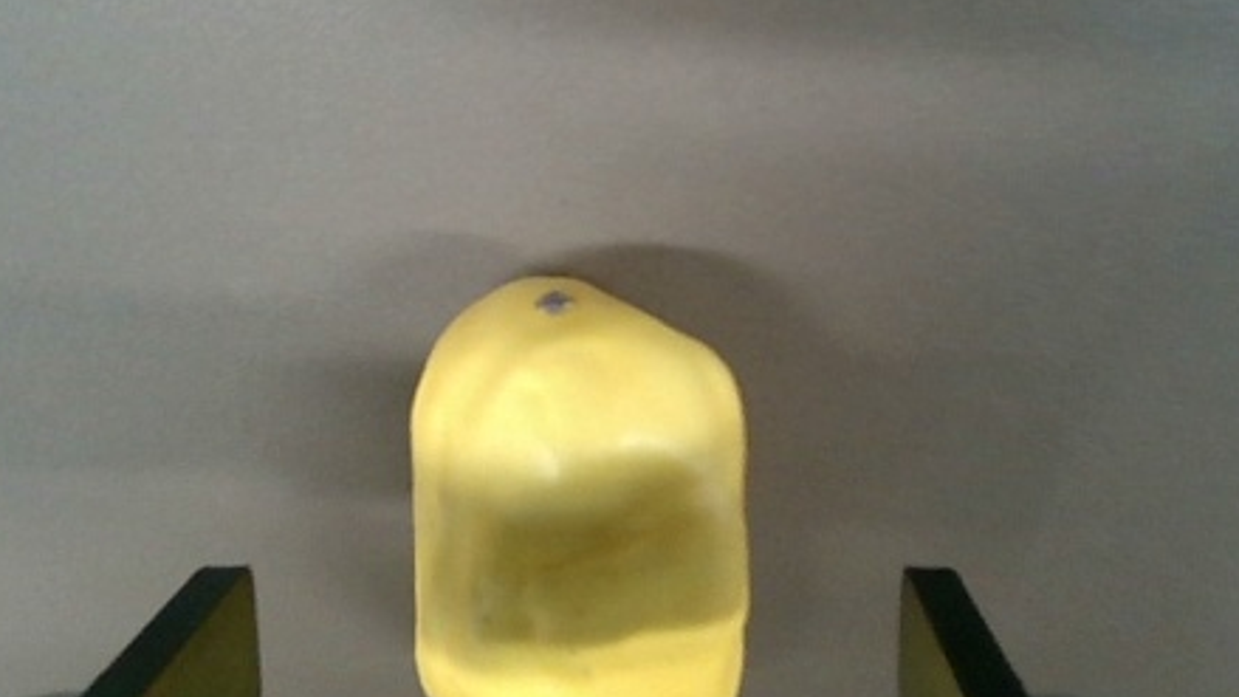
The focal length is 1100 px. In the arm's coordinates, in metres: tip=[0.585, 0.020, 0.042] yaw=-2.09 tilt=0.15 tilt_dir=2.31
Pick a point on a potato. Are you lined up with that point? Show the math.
Potato: at (582, 534)
Where the gripper would land: (580, 640)
Offset right in the picture ≈ 0.001 m
Offset up in the picture ≈ 0.020 m
Picture right, in the arm's axes = (cos(yaw), sin(yaw)) = (cos(-2.09), sin(-2.09)) = (-0.496, -0.868)
Picture up, in the arm's axes = (-sin(yaw), cos(yaw)) = (0.868, -0.496)
Move = offset right · picture right + offset up · picture up = 0.001 · (-0.496, -0.868) + 0.020 · (0.868, -0.496) = (0.017, -0.011) m
Goal = tip + move = (0.585, 0.020) + (0.017, -0.011) = (0.602, 0.009) m
Distance to move = √(0.017² + (-0.011)²) = 0.02025 m
Lined up (within 0.02 m)? 0.02025 ≥ 0.02, so no
